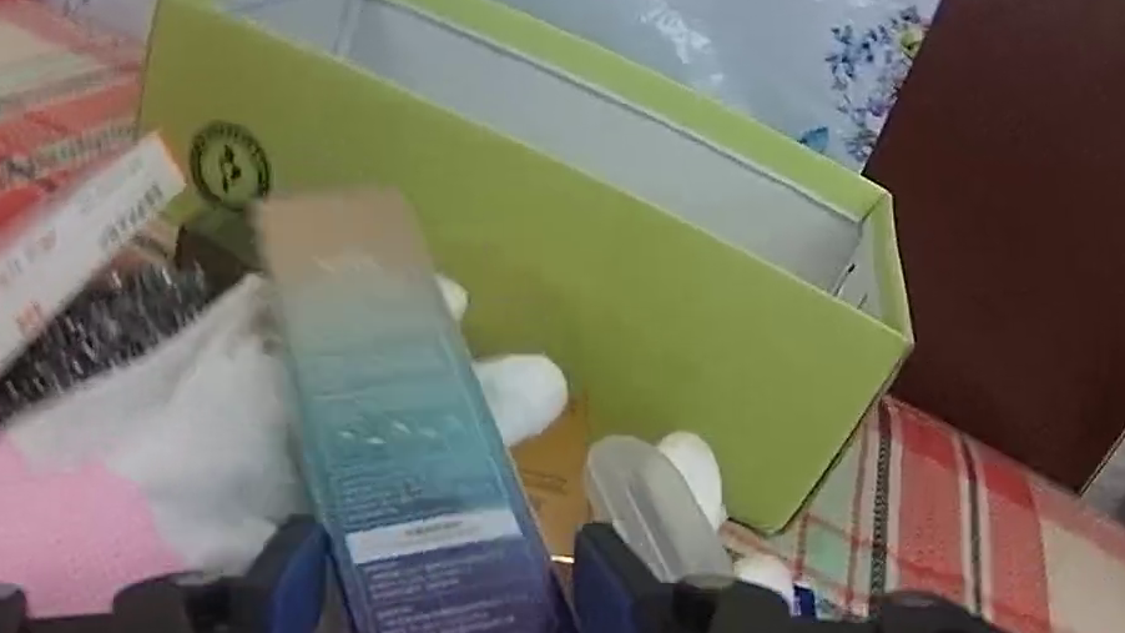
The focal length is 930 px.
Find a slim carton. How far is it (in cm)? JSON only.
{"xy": [432, 480], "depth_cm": 14.6}
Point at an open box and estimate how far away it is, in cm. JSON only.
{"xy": [569, 305], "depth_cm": 28.7}
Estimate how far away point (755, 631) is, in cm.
8.4
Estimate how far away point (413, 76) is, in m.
0.441
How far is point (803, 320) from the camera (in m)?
0.258
